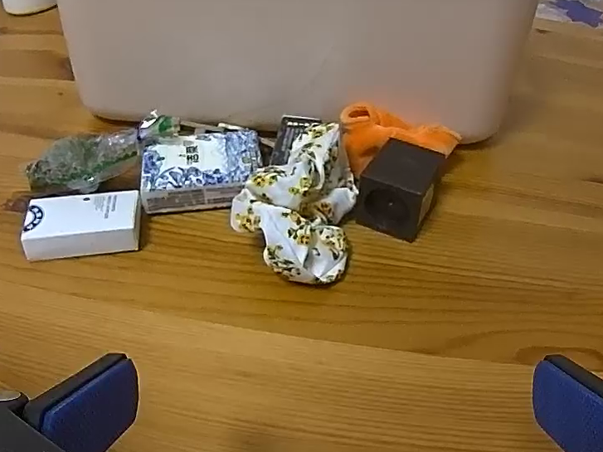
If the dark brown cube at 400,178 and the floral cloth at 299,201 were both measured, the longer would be the floral cloth.
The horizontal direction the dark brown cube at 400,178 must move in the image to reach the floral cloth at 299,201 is left.
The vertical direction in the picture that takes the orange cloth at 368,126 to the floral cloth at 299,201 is down.
